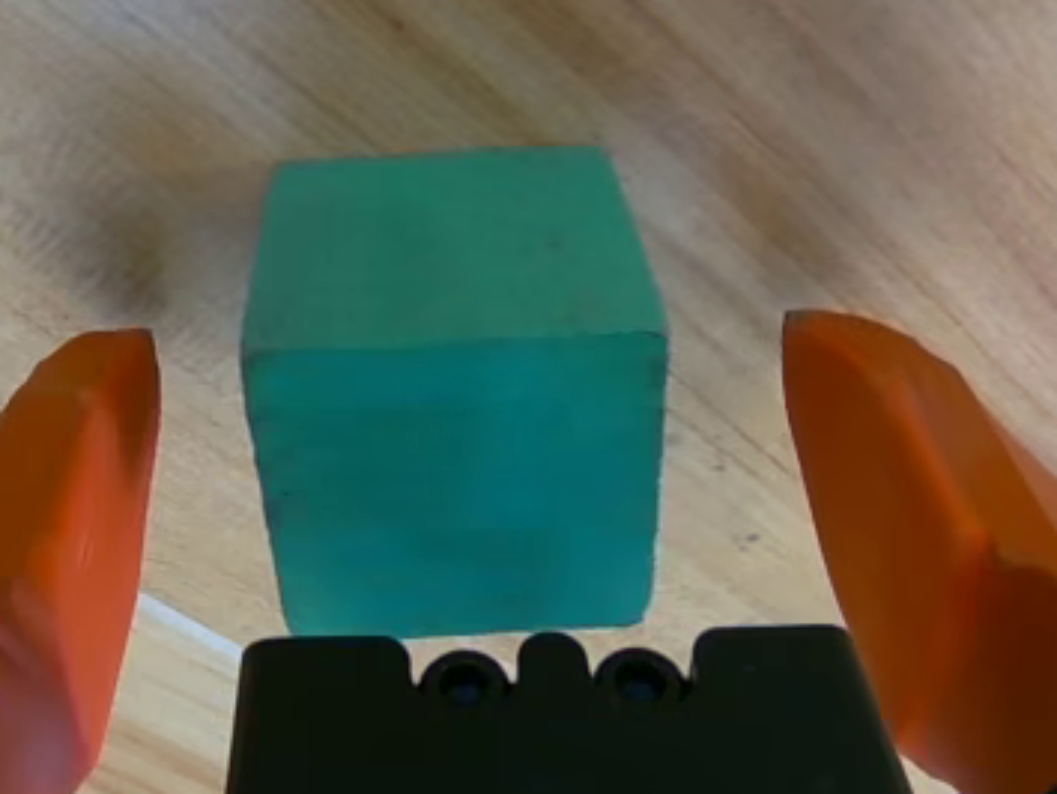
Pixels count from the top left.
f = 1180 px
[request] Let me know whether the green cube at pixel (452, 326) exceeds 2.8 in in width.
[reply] No
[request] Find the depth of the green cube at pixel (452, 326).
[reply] 112 mm
